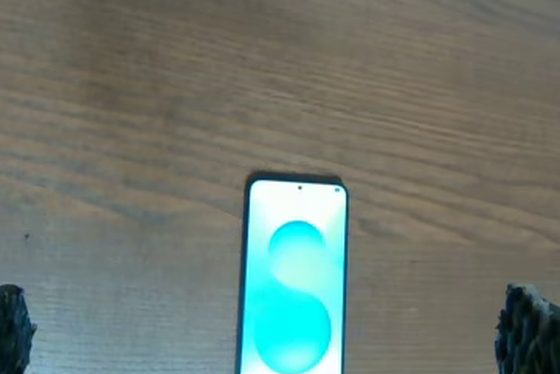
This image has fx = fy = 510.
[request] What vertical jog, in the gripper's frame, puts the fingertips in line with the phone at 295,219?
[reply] Down 12.9 cm.
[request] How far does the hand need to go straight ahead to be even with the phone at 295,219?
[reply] 21.9 cm.
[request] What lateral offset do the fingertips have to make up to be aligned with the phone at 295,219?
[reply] Right 1.5 cm.
